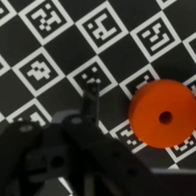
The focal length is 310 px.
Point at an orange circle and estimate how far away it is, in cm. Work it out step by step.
Position in the image: (163, 114)
Edge pixels: (163, 79), (163, 147)
Size in the image = 147 - 79 = 68 px
Real size: about 3.7 cm
Distance from the camera = focal length * real size / size in the image = 310 * 3.7 / 68 = 16.9 cm
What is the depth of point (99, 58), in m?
0.16
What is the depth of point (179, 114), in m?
0.16
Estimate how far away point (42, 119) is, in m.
0.17
